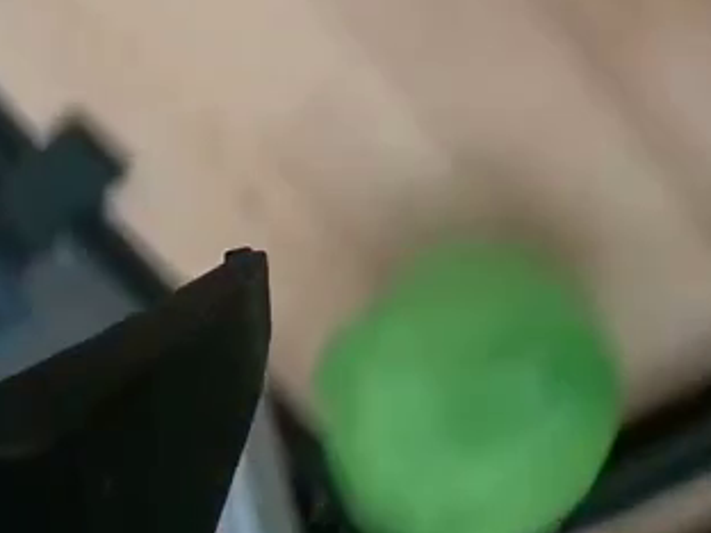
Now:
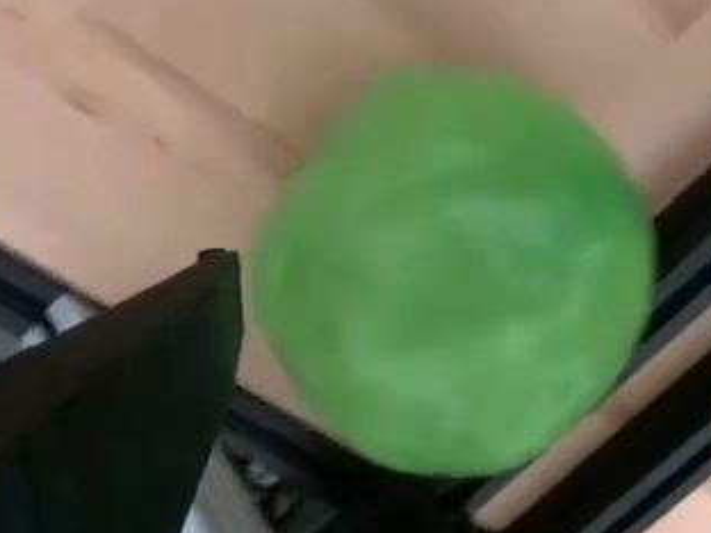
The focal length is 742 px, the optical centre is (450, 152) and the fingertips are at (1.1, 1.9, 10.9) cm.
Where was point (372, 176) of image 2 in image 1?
[412, 319]
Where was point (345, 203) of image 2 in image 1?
[390, 333]
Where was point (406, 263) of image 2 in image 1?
[424, 392]
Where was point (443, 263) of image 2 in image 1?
[447, 398]
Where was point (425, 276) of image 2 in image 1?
[429, 401]
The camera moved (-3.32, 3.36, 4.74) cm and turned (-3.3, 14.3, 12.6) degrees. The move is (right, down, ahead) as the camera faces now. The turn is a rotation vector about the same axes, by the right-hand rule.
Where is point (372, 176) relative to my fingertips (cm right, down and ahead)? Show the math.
Match in image 1: (412, 319)
Lens distortion: small
With the camera's turn undone = (412, 319) rotated by (3.3, -14.3, -12.6) degrees = (258, 305)
Parallax in y = 305 - 176 = 129 px
Pixels from centre = 305 - 152 = 153 px
Depth = (focal length × move down - pixels from centre × move ahead) / parallax = (742 × 3.36 - 153 × 4.74) / 129 = (2493.12 - 725.22) / 129 = 1767.9 / 129 = 13.7 cm
Right of the camera = (x - centre x) × depth / focal length = (372 - 450) × 13.7 / 742 = -1.4 cm
Down from the camera = (y - centre y) × depth / focal length = (176 - 152) × 13.7 / 742 = 0.4 cm
Offset = (right, down, depth) - fingertips = (-1.4, 0.4, 13.7) - (1.1, 1.9, 10.9) = (-2.5, -1.5, 2.8) cm
Would closing now pinch that exact spot? no
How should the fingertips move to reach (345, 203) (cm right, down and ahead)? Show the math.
Match in image 1: (390, 333)
Lens distortion: small
With the camera's turn undone = (390, 333) rotated by (3.3, -14.3, -12.6) degrees = (238, 325)
Parallax in y = 325 - 203 = 122 px
Pixels from centre = 325 - 152 = 173 px
Depth = (focal length × move down - pixels from centre × move ahead) / parallax = (742 × 3.36 - 173 × 4.74) / 122 = (2493.12 - 820.02) / 122 = 1673.1 / 122 = 13.7 cm
Right of the camera = (x - centre x) × depth / focal length = (345 - 450) × 13.7 / 742 = -1.9 cm
Down from the camera = (y - centre y) × depth / focal length = (203 - 152) × 13.7 / 742 = 0.9 cm
Offset = (right, down, depth) - fingertips = (-1.9, 0.9, 13.7) - (1.1, 1.9, 10.9) = (-3.0, -1.0, 2.8) cm
Would closing now pinch that exact spot? no
